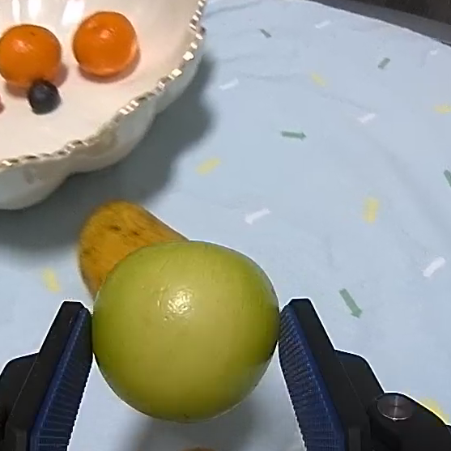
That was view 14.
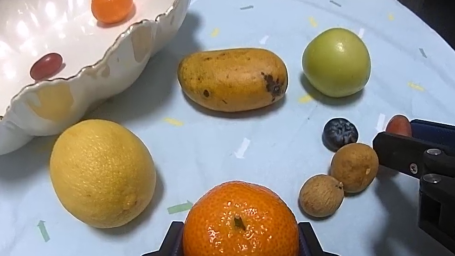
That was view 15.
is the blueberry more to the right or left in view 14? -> left
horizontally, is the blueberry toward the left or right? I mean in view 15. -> right
